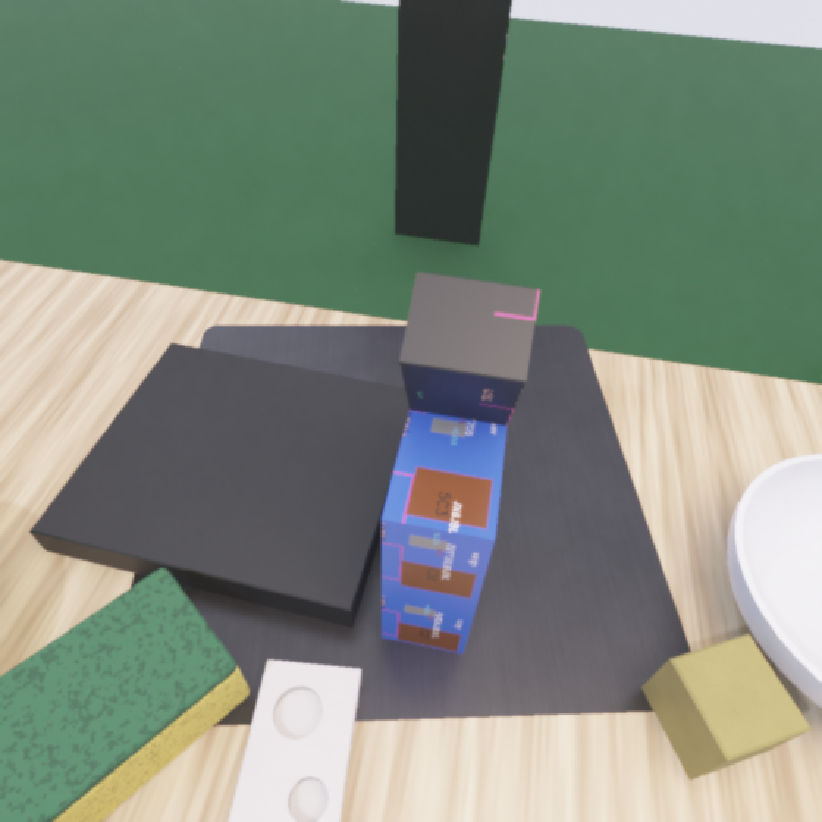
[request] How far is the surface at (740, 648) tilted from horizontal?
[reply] 1°.
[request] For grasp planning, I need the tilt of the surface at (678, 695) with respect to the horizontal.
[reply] 90°.
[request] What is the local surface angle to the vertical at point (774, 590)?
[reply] 90°.
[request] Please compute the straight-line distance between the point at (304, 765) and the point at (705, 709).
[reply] 6.5 inches.
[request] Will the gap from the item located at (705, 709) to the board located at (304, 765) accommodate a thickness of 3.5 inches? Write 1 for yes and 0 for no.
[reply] 1
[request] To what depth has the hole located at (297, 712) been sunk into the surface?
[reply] 0.2 inches.
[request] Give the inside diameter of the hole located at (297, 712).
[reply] 0.9 inches.
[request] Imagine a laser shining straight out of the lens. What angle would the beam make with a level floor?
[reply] 48°.
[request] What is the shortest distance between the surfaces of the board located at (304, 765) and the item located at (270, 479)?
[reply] 0.9 inches.
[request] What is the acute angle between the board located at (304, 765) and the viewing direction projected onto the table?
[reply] 3°.
